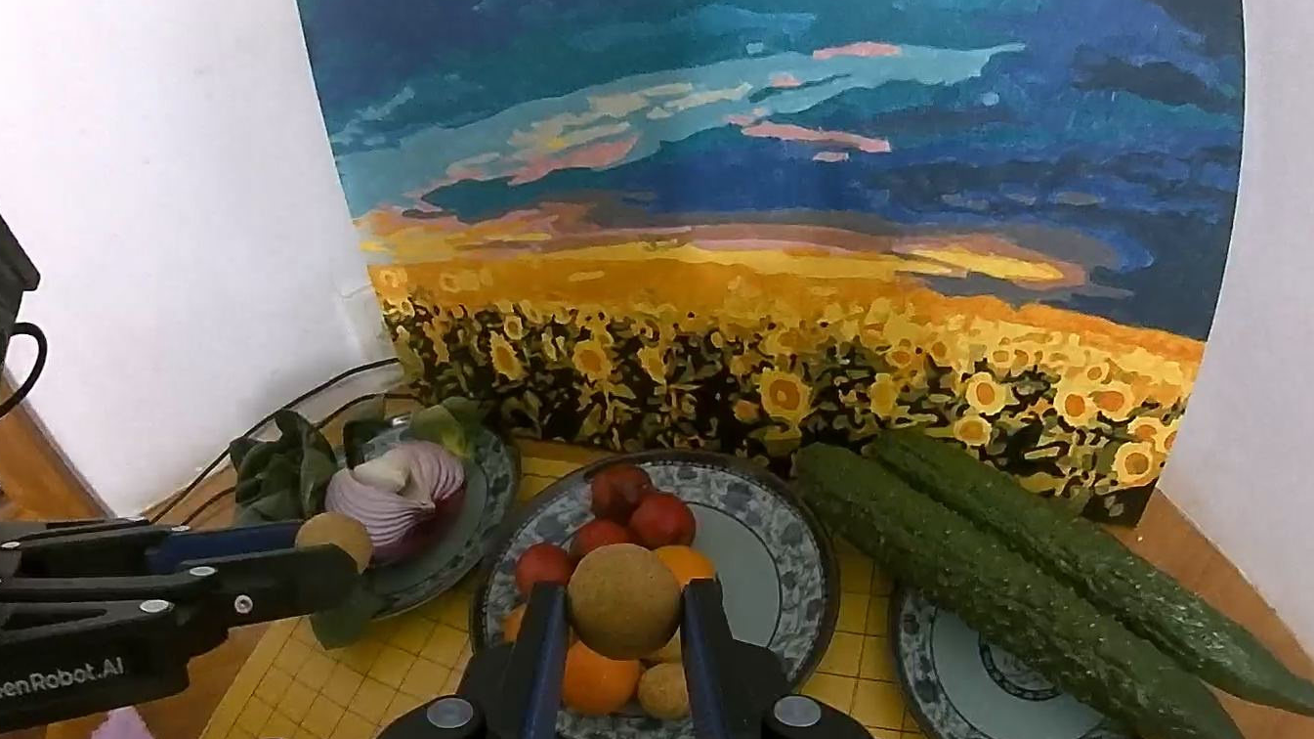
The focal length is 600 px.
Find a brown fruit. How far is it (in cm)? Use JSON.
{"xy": [623, 596], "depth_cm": 11.3}
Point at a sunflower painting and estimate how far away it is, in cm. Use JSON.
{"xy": [742, 119], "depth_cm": 22.7}
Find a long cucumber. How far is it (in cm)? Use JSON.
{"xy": [927, 543], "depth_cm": 22.1}
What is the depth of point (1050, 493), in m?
0.26
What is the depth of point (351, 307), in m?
0.44
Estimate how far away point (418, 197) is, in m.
0.32
